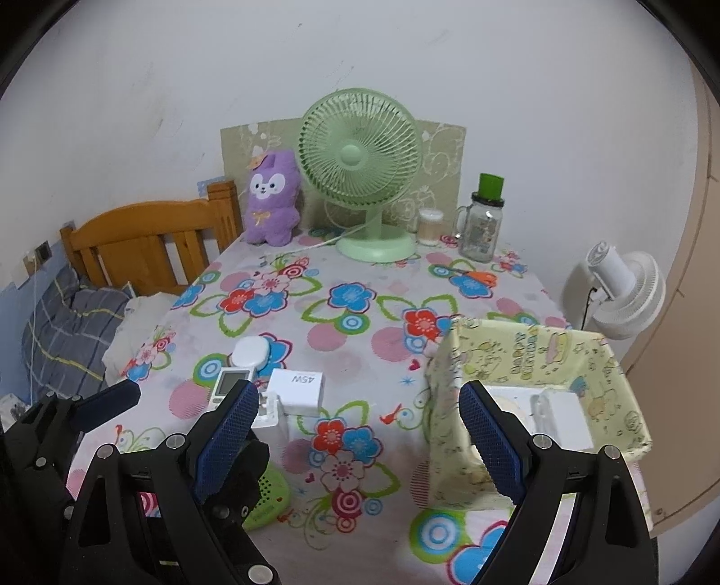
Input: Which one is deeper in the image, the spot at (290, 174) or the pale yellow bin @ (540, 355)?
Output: the spot at (290, 174)
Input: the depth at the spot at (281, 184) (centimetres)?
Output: 54.3cm
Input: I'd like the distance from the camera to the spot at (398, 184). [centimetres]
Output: 41.6cm
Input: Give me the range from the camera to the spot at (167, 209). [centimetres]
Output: 61.0cm
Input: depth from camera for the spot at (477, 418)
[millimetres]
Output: 93mm
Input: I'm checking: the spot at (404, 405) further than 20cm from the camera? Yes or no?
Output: yes
